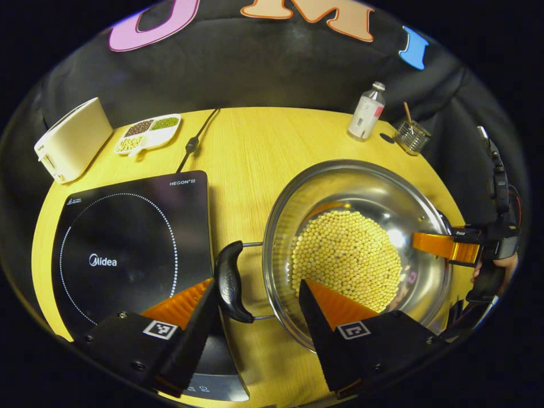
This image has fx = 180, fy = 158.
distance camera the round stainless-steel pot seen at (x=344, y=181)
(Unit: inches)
The image puts the round stainless-steel pot seen at (x=344, y=181) at a depth of 8.4 inches.
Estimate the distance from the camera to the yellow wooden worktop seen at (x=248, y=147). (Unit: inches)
The yellow wooden worktop seen at (x=248, y=147) lies at roughly 12.4 inches from the camera.
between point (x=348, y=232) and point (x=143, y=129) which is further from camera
Of point (x=348, y=232) and point (x=143, y=129), the one with the larger depth is point (x=143, y=129).
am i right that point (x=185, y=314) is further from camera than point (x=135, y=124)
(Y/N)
N.
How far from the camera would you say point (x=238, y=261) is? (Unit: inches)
The distance between the lens and point (x=238, y=261) is 7.8 inches.
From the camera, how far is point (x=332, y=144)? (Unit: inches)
Point (x=332, y=144) lies at roughly 14.0 inches from the camera.
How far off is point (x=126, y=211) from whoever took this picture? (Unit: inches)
Point (x=126, y=211) lies at roughly 6.4 inches from the camera.
